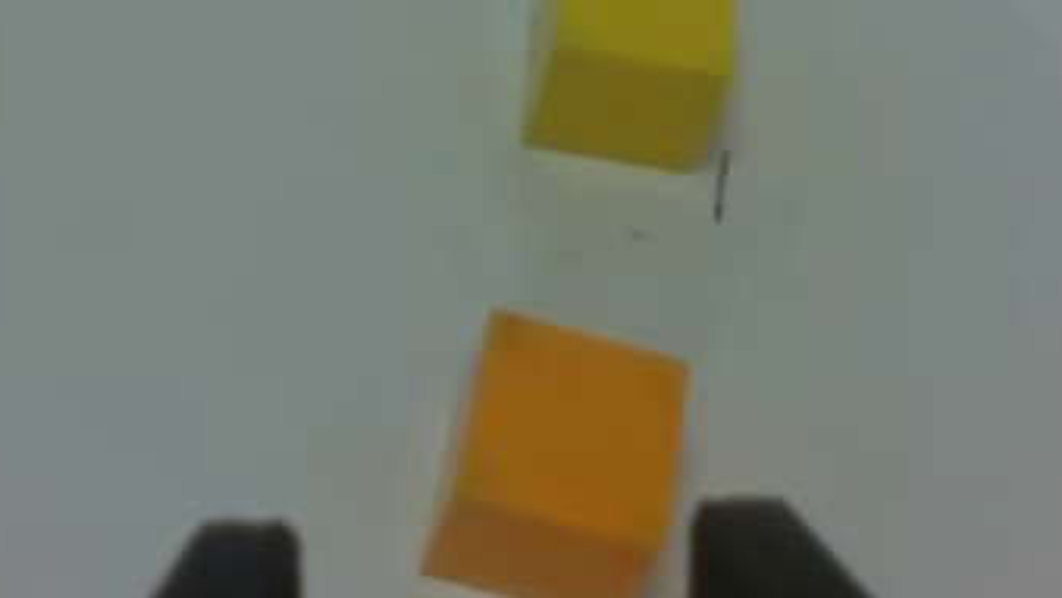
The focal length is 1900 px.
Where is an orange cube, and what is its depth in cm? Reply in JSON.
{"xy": [565, 455], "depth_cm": 35.5}
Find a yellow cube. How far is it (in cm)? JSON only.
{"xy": [634, 32], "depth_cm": 41.8}
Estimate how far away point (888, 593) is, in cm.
39.2
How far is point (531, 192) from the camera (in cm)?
43.8
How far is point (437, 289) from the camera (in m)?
0.418
